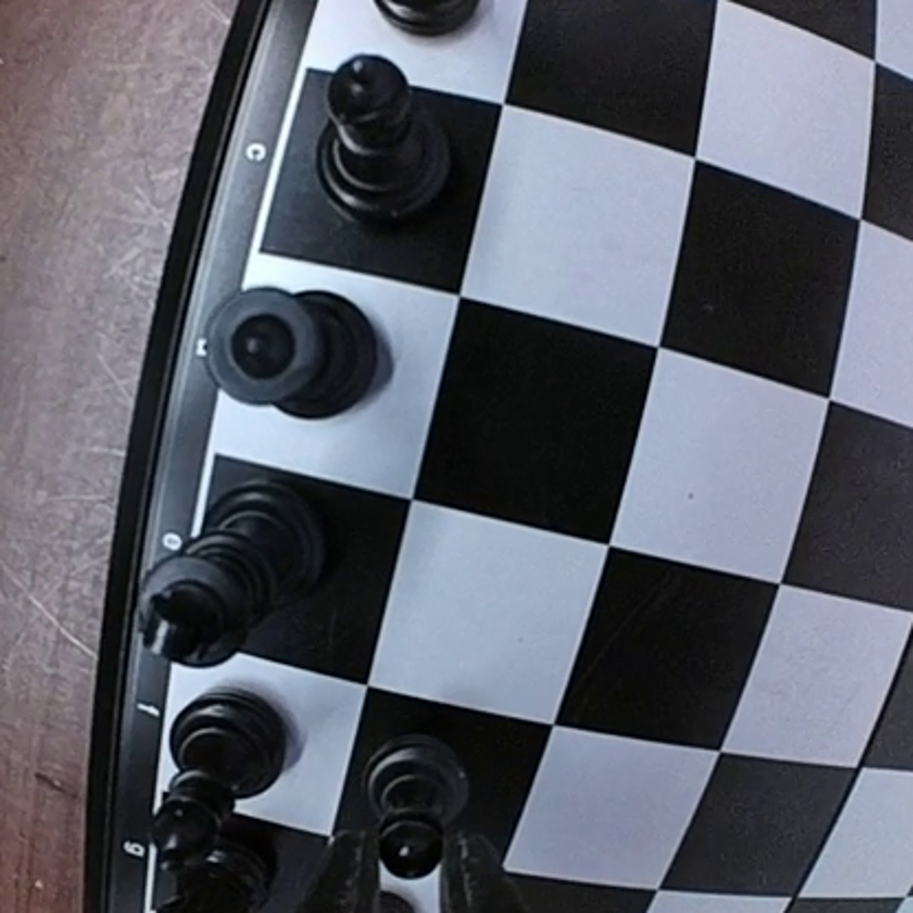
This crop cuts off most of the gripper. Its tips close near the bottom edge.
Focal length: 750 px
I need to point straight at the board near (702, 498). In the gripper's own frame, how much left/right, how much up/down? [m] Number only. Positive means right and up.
(0.046, 0.038)
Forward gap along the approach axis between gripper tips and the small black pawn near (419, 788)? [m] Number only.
0.010
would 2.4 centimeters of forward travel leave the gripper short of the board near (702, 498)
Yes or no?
Yes.
